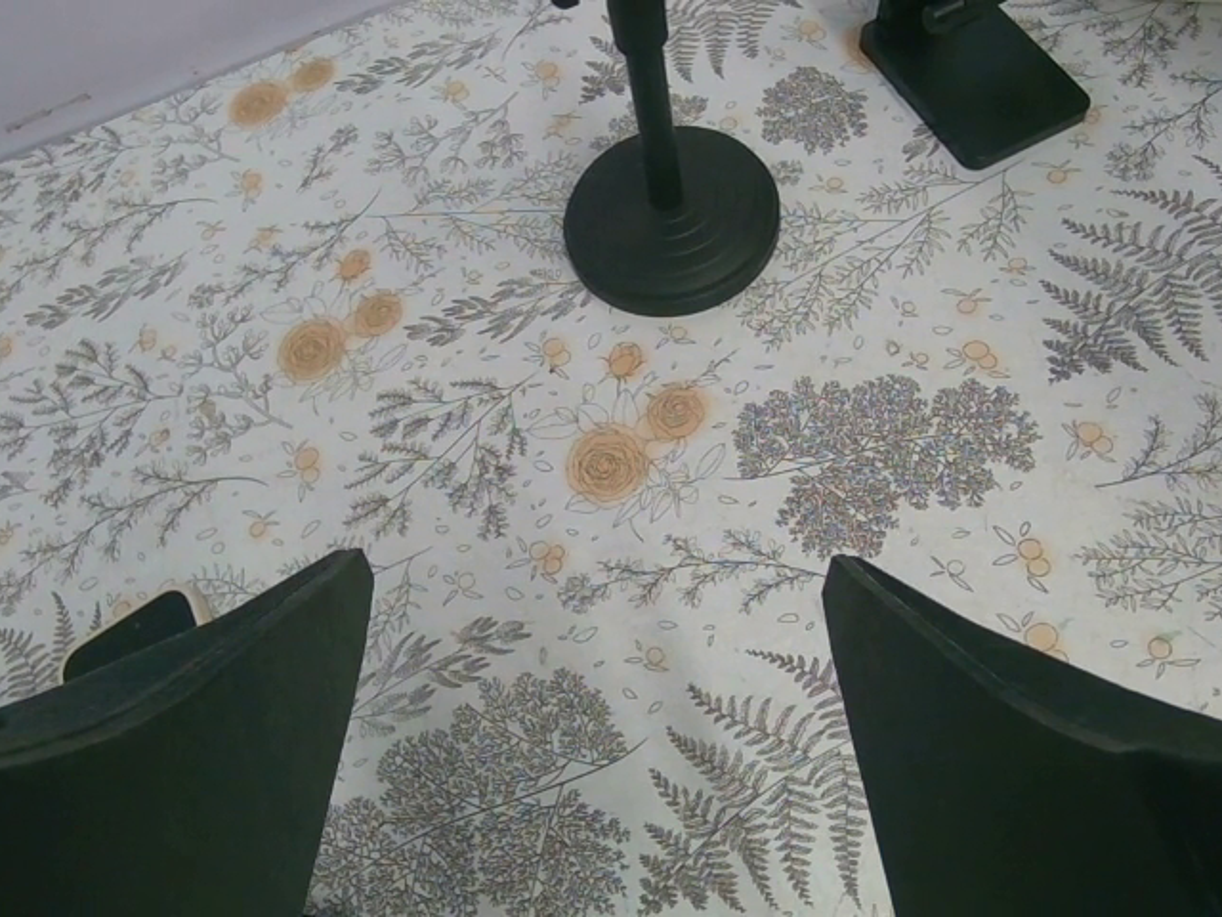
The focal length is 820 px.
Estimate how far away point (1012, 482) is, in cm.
35.2
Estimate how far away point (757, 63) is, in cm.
46.7
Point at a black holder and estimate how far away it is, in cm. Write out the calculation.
Location: (673, 201)
Edges: (609, 149), (774, 182)
Span in the image = sqrt((774 - 609)^2 + (182 - 149)^2) = 168 px
True span ≈ 9.0 cm
Distance = focal length * true span / span in the image = 820 * 9.0 / 168 = 43.9 cm
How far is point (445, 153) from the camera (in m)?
0.483
